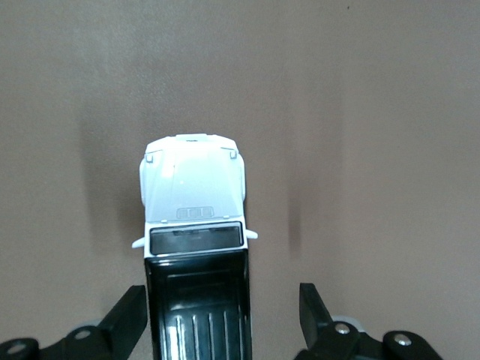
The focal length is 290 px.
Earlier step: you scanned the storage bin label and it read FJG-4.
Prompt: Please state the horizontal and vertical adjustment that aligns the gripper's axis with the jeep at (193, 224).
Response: left by 0.011m; up by 0.047m

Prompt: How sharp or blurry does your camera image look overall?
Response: The image is a little soft and grainy, but the main shapes are clear.

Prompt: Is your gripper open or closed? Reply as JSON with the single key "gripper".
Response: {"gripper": "open"}

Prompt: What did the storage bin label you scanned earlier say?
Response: FJG-4

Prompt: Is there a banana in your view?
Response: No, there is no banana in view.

